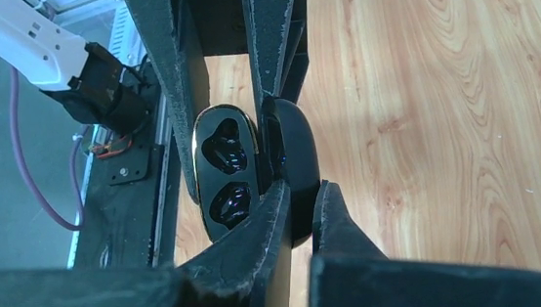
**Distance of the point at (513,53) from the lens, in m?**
0.447 metres

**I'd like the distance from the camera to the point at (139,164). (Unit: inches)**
23.7 inches

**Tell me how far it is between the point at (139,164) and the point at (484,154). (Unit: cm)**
44.5 centimetres

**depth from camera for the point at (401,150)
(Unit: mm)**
462 millimetres

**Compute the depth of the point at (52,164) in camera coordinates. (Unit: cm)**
69.0 centimetres

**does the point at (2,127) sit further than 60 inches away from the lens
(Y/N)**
N

